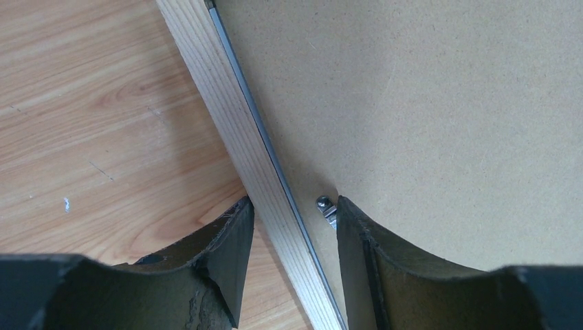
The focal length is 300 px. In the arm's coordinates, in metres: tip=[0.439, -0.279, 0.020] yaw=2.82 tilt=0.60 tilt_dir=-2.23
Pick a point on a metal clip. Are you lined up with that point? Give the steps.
Metal clip: at (324, 204)
Where the gripper would land if lowered straight down: (292, 200)
Offset right in the picture ≈ 0.017 m
Offset up in the picture ≈ -0.004 m
Picture right, in the arm's axes = (cos(yaw), sin(yaw)) = (cos(2.82), sin(2.82)) = (-0.949, 0.316)
Picture up, in the arm's axes = (-sin(yaw), cos(yaw)) = (-0.316, -0.949)
Move = offset right · picture right + offset up · picture up = 0.017 · (-0.949, 0.316) + (-0.004) · (-0.316, -0.949) = (-0.015, 0.009) m
Target = tip + move = (0.439, -0.279) + (-0.015, 0.009) = (0.424, -0.270) m
Distance to move = √((-0.015)² + 0.009²) = 0.017 m
Lined up (within 0.02 m)? 0.017 < 0.02, so yes
